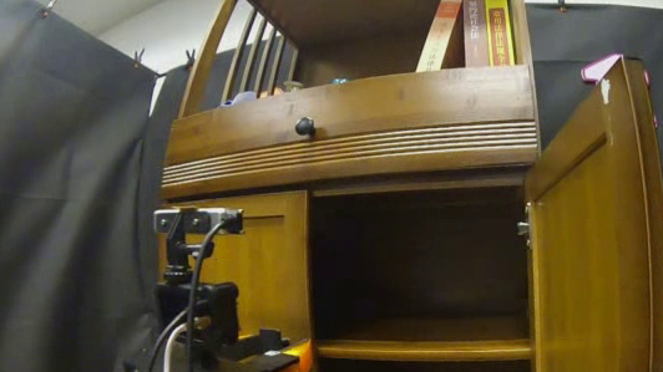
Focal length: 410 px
Query: Report the depth value at pixel column 502, row 188. (in centimeters) Digits only.
Result: 45.7
Query: Give me the depth of pixel column 219, row 263. (in centimeters) Digits only.
Result: 56.3
Query: What's the z-distance of pixel column 505, row 132 from the camera in centimeters? Digits only.
Result: 42.9
Query: farther from camera: pixel column 262, row 171 or pixel column 596, row 210?
Result: pixel column 262, row 171
Query: Give an estimate of the distance between pixel column 219, row 263 and pixel column 262, row 171. (in centimeters) Digits only.
Result: 16.0
